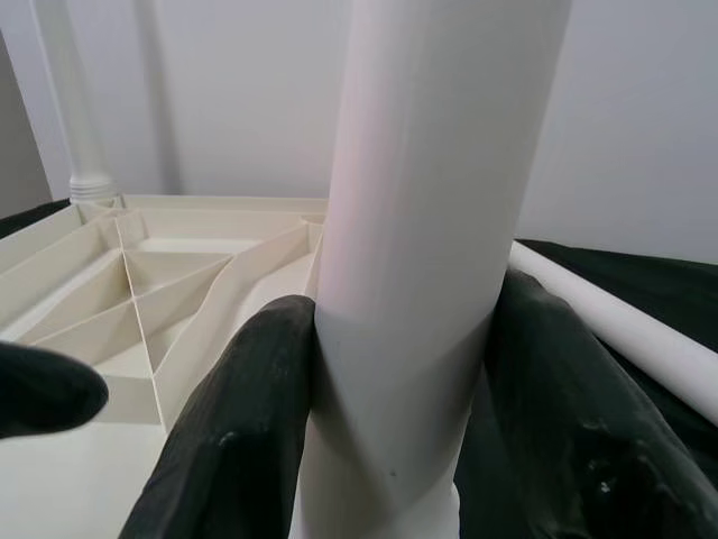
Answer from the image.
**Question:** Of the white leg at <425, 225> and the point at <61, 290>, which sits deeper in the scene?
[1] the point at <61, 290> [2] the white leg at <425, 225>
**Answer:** 1

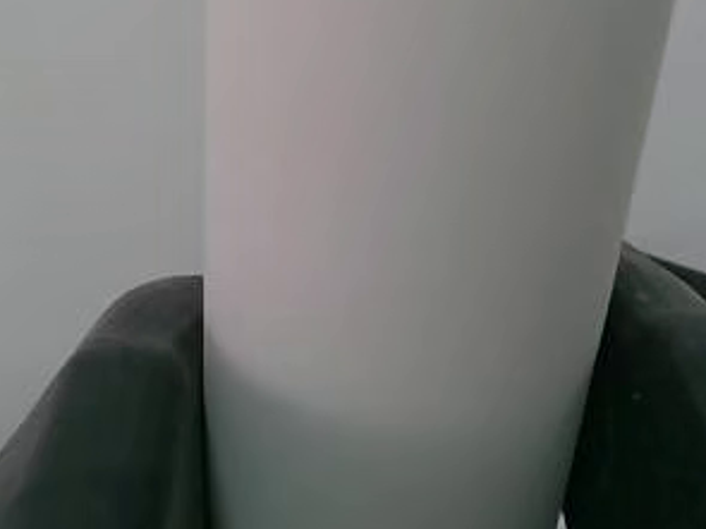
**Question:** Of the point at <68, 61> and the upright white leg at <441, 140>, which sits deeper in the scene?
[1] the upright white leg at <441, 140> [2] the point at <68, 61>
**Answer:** 2

